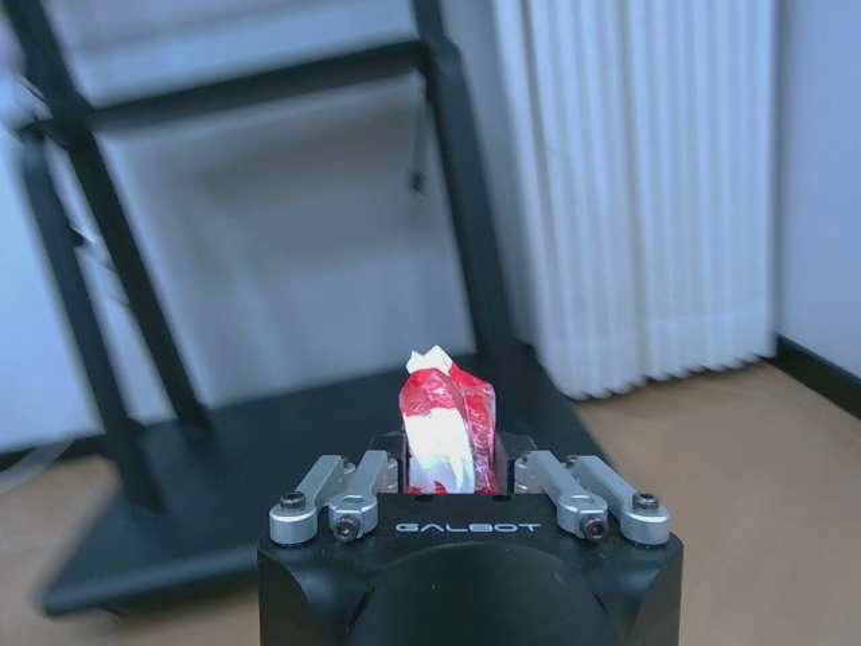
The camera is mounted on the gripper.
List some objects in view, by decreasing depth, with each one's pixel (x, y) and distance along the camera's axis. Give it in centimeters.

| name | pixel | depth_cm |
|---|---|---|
| white curtain | [642, 131] | 75.6 |
| black metal rack | [189, 512] | 70.2 |

